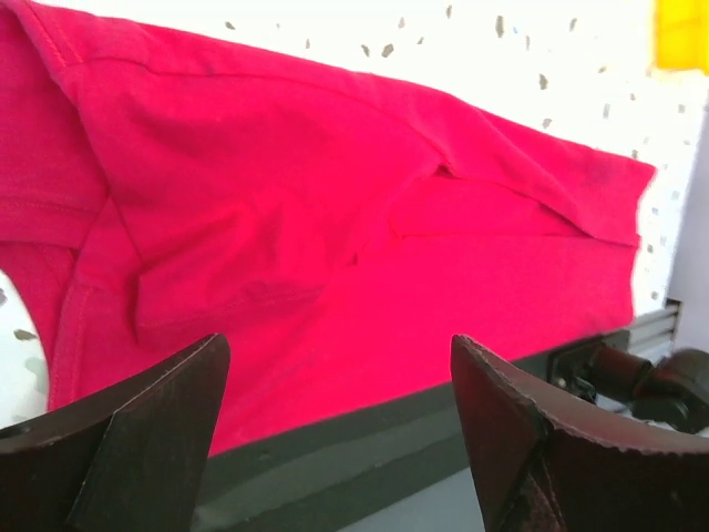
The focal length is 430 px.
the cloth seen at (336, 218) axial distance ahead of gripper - 121 mm.
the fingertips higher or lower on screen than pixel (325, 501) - Higher.
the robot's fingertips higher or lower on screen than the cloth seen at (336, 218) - Lower.
